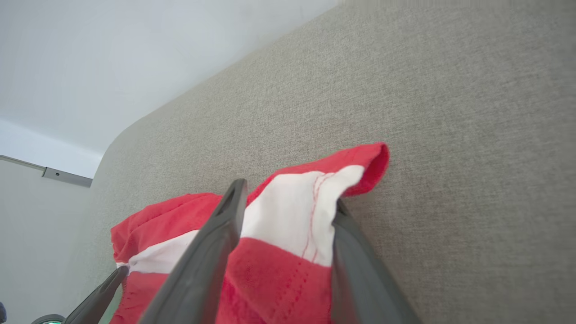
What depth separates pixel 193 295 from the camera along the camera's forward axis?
0.193 ft

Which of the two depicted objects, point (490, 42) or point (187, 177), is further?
point (187, 177)

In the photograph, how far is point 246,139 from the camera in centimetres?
22.3

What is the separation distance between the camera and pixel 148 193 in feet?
0.959

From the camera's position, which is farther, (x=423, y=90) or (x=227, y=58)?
(x=227, y=58)

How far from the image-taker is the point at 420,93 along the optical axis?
0.143 metres

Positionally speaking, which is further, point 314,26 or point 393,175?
point 314,26

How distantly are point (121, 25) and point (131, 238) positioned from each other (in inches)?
17.64

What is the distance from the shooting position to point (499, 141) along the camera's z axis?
11.1cm

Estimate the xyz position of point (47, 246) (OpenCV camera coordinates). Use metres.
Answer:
(-0.945, 0.268, 0.824)

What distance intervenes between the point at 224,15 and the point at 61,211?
3.588 ft

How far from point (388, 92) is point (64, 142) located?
4.008ft

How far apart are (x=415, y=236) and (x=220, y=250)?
10.2 centimetres

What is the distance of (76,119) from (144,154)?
0.621 metres

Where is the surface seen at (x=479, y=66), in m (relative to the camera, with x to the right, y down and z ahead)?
(0.116, -0.068, 0.128)

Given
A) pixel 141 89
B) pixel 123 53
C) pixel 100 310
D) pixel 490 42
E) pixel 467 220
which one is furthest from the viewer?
pixel 141 89

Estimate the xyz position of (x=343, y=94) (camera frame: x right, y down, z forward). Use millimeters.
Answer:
(45, -68, 178)

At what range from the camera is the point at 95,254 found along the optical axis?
0.334m

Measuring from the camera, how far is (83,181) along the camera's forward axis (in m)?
1.039

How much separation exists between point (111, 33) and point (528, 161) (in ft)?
2.134

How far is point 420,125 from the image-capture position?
0.136 metres

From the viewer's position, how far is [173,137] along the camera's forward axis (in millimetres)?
318

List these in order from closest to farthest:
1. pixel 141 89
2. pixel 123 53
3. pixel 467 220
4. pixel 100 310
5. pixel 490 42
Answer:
pixel 467 220
pixel 490 42
pixel 100 310
pixel 123 53
pixel 141 89
